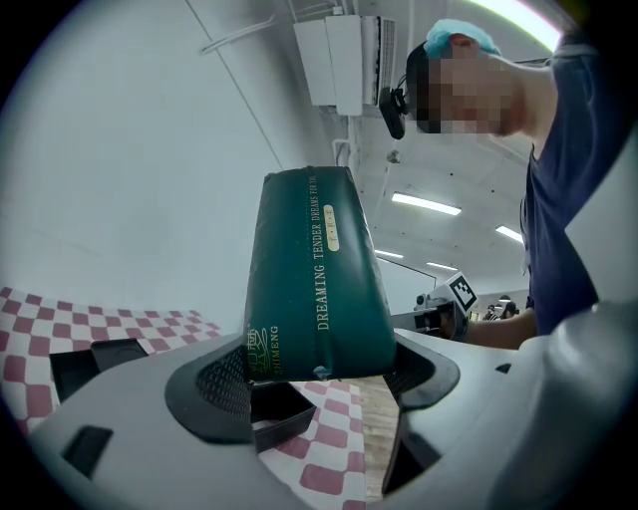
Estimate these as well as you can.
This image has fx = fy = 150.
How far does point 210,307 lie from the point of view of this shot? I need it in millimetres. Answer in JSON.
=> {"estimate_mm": 889}
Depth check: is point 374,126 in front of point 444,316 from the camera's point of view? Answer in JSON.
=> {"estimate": false}
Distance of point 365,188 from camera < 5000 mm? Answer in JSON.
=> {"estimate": true}
